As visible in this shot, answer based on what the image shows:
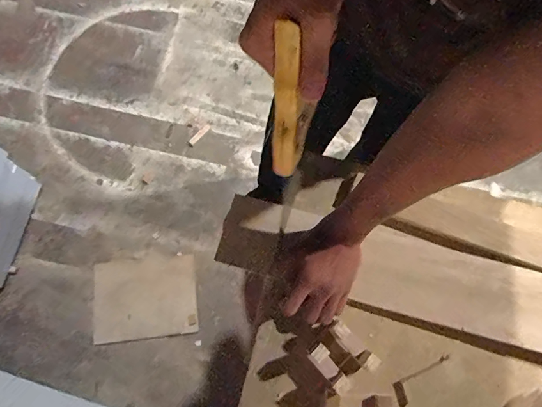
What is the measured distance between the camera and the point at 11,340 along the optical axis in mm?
1187

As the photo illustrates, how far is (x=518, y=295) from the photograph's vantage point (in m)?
0.494

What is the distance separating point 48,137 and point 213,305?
861mm

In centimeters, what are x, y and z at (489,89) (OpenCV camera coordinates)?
(15.0, -7.8, 25.6)

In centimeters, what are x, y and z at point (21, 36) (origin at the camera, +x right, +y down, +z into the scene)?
(-99.0, -66.3, 148.4)

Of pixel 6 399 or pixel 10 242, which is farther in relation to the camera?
pixel 10 242

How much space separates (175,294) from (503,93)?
1.136 meters

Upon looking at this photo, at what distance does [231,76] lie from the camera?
145.3cm

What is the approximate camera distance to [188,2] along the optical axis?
1530 mm

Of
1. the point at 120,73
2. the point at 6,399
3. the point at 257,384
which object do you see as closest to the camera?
the point at 257,384

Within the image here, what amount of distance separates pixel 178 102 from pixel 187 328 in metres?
0.813

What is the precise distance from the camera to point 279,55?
0.281m

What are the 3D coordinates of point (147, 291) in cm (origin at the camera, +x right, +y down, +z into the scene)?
(-40.4, 28.7, 122.3)

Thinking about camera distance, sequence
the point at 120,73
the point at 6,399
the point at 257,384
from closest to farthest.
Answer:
the point at 257,384
the point at 6,399
the point at 120,73

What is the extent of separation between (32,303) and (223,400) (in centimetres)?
70.0

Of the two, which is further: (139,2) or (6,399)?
(139,2)

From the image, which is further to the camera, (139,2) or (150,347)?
(139,2)

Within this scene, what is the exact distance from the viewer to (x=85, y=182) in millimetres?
1320

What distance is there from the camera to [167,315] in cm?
120.2

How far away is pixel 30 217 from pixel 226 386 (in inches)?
33.71

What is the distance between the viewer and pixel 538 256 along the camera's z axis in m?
0.513

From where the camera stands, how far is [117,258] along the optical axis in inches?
49.52

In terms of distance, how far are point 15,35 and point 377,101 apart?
1608mm
